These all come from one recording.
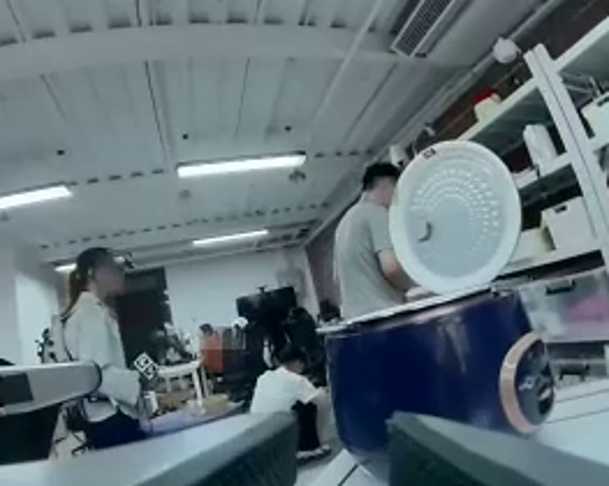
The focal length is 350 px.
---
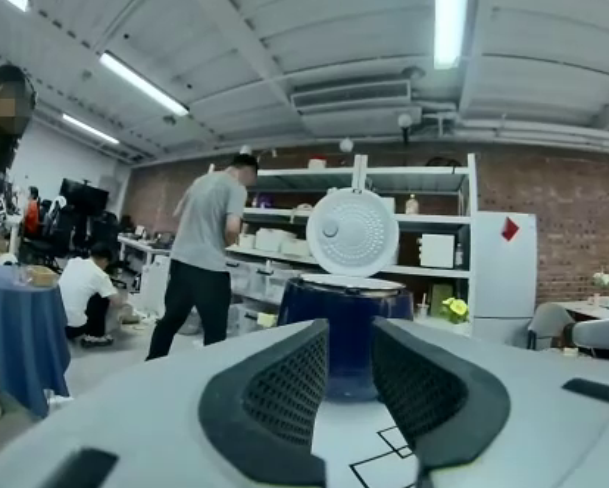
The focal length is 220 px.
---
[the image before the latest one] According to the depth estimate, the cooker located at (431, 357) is 34cm from the camera.
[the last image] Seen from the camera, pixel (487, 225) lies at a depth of 135cm.
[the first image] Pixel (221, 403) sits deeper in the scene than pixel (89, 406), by 38cm.
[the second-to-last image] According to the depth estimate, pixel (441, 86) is 292cm from the camera.
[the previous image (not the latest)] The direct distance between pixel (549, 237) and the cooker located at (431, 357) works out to 172cm.
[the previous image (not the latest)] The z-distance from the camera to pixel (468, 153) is 53cm.
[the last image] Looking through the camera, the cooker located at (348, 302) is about 36cm away.
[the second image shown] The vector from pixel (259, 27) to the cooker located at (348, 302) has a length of 226cm.
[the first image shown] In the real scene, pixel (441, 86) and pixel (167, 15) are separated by 235cm, point to point.
